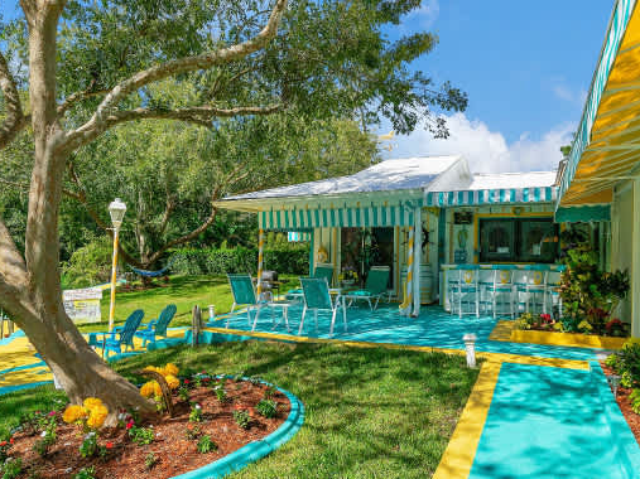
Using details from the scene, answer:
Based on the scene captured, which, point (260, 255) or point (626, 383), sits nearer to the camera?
point (626, 383)

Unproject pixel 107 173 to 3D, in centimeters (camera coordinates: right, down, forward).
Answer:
(-851, -266, 1779)

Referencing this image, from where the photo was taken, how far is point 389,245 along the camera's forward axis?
44.9 ft

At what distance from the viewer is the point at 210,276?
26774 mm

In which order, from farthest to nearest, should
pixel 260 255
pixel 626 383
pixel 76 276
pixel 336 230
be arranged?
pixel 76 276 → pixel 336 230 → pixel 260 255 → pixel 626 383

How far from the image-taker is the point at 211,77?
344 inches

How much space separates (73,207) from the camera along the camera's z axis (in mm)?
18946

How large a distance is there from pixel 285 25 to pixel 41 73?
4.92 m

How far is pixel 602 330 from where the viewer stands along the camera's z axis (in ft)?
24.3

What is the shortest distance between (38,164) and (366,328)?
6565 millimetres

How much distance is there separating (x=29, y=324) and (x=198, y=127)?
14.8 meters

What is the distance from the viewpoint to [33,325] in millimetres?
3819

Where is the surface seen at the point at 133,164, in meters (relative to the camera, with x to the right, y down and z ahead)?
(-7.59, -3.05, 18.02)

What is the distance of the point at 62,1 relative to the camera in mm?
4007

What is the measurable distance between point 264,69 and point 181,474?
7.11 m

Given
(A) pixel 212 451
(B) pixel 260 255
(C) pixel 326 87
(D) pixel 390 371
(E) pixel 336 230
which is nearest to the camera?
(A) pixel 212 451

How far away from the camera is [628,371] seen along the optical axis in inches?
190

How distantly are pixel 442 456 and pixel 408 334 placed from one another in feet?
15.6

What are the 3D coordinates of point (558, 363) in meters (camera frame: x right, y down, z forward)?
(3.28, 1.71, 6.19)

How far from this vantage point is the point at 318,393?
206 inches

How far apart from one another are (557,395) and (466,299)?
634cm

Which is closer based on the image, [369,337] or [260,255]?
[369,337]

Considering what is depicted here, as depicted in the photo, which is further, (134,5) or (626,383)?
(134,5)
